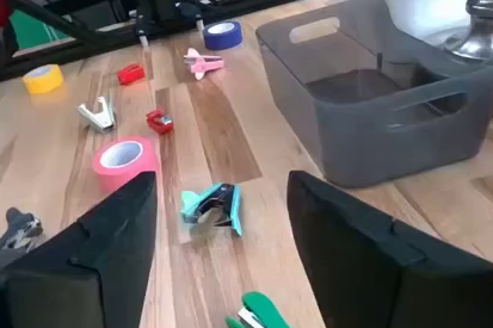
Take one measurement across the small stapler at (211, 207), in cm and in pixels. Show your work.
Real size ≈ 4.2 cm
Opposite edges: (183, 205), (238, 209)
Size in the image = √((238 - 183)² + (209 - 205)²) = 55 px
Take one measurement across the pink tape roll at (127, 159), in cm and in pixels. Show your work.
Real size ≈ 5.8 cm
Opposite edges: (97, 174), (153, 148)
Size in the image = √((153 - 97)² + (174 - 148)²) = 62 px
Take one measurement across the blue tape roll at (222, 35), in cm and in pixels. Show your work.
Real size ≈ 5.8 cm
Opposite edges: (205, 39), (241, 32)
Size in the image = √((241 - 205)² + (39 - 32)²) = 37 px
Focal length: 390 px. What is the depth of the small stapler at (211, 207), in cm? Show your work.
Depth = focal length × real size / size in the image = 390 × 4.2 / 55 = 29.8 cm
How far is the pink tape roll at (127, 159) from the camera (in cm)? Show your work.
Depth = focal length × real size / size in the image = 390 × 5.8 / 62 = 36.5 cm
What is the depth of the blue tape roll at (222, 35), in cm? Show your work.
Depth = focal length × real size / size in the image = 390 × 5.8 / 37 = 61.1 cm
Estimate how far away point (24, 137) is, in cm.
50.9
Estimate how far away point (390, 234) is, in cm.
6.8
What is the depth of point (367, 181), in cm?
29.1
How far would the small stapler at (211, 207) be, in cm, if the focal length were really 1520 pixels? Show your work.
Depth = focal length × real size / size in the image = 1520 × 4.2 / 55 = 116.1 cm
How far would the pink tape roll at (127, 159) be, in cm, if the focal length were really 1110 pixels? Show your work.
Depth = focal length × real size / size in the image = 1110 × 5.8 / 62 = 103.8 cm
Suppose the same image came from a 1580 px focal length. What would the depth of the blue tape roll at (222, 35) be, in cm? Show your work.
Depth = focal length × real size / size in the image = 1580 × 5.8 / 37 = 247.7 cm
